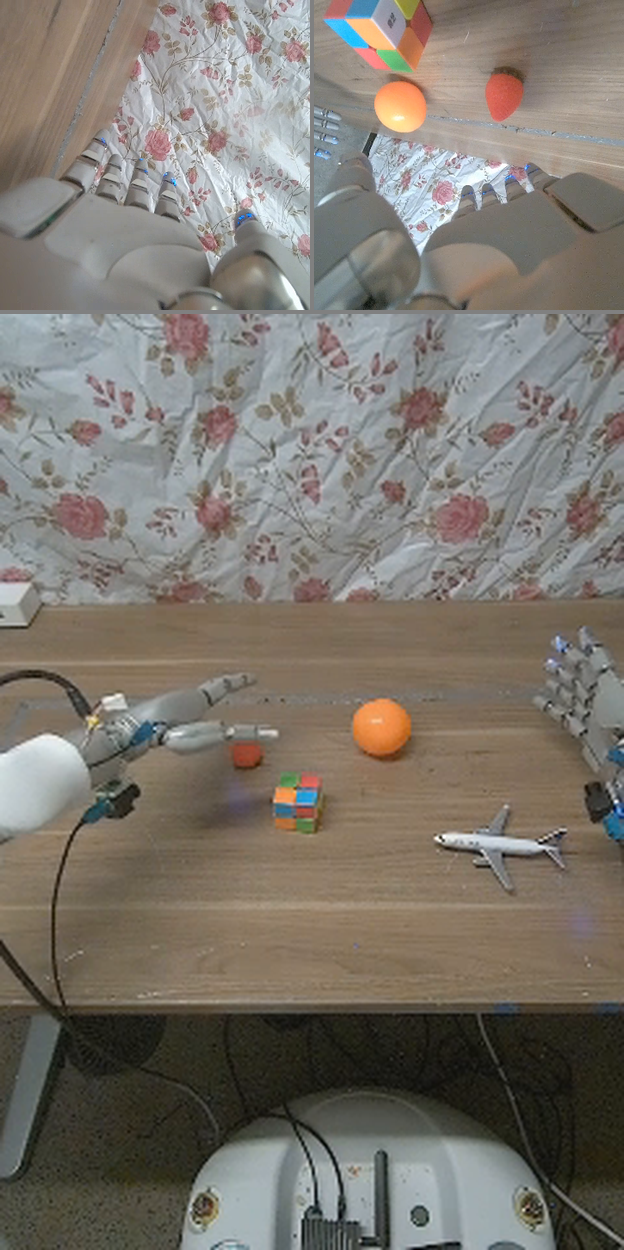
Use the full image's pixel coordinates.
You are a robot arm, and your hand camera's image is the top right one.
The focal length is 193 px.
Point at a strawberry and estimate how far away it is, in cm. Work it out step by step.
Pixel: (504, 95)
Edges: (485, 94), (523, 94)
Apparent size = 523 − 485 = 38 px
Physical size ≈ 3.9 cm
Distance from the camera = focal length × physical size / apparent size = 193 × 3.9 / 38 = 19.8 cm
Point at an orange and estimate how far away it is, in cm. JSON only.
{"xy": [401, 105], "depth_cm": 27.7}
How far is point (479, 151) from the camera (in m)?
0.573
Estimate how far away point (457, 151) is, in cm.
66.3
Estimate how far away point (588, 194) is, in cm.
7.1
